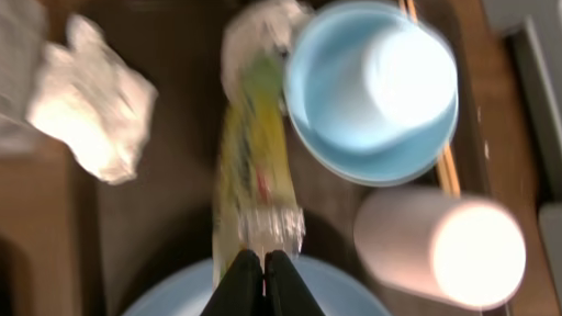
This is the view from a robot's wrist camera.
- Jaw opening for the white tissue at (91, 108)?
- roughly 80 mm
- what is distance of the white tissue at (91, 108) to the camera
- roughly 209 mm
